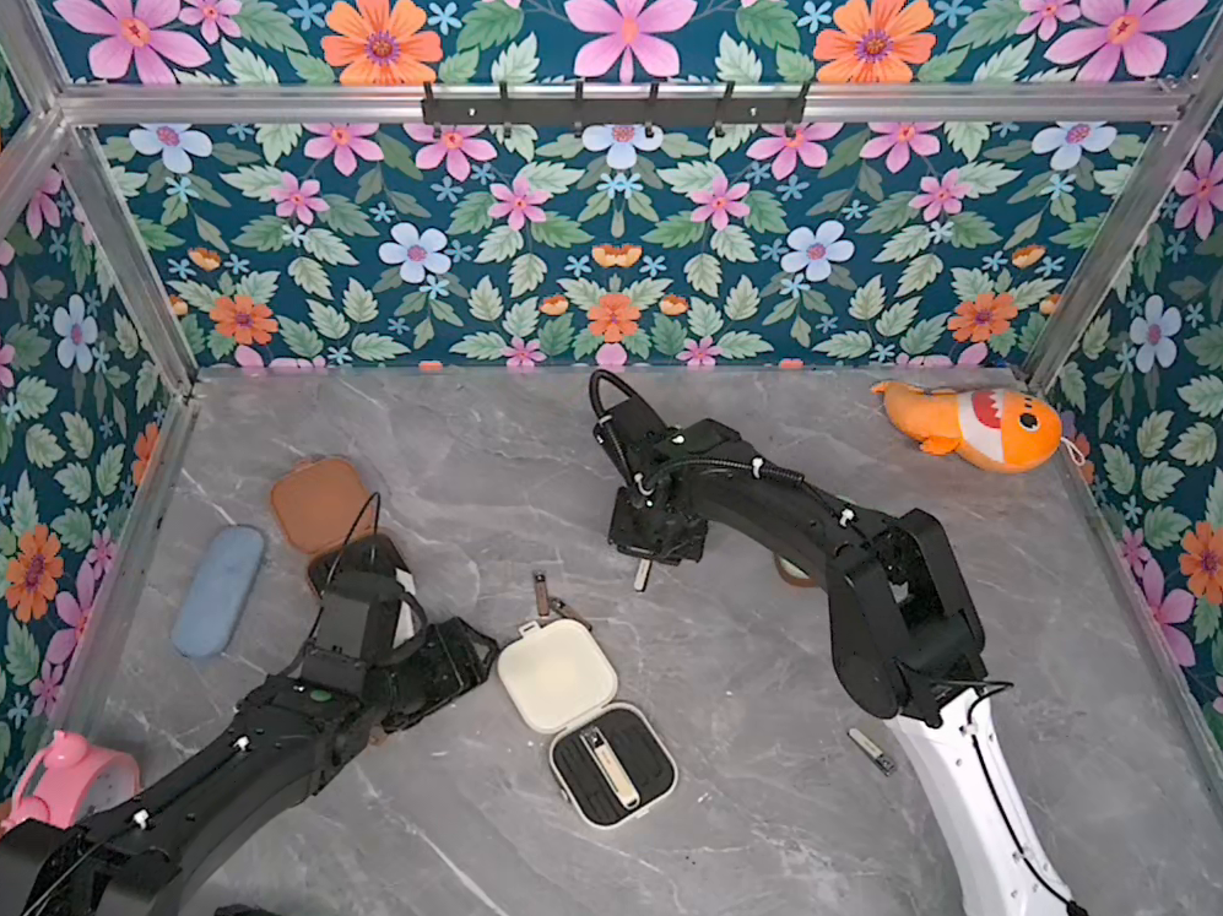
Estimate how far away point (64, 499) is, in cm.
102.1
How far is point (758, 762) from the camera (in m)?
0.889
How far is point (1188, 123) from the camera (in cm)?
95.1
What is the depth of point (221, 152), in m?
1.009
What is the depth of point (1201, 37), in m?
0.912
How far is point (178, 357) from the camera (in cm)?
122.3
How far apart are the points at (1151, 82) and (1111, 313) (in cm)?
28.9
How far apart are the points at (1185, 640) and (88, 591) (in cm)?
125.5
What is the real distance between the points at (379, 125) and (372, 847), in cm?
74.5
